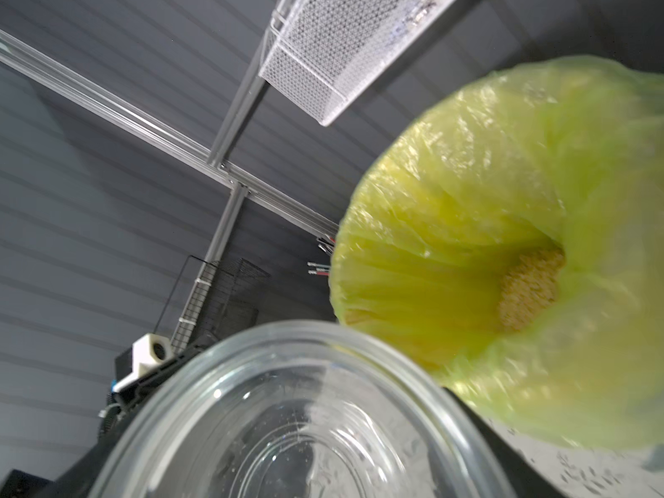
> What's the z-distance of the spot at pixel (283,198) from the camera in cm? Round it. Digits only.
80
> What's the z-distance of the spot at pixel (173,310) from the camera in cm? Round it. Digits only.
61
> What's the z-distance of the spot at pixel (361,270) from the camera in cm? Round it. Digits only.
35
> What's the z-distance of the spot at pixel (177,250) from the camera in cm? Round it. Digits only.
64
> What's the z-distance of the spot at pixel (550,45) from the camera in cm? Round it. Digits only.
37
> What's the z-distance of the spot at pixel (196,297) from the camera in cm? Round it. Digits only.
63
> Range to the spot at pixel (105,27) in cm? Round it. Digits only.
45
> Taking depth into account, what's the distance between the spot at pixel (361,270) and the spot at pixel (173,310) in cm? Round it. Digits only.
49
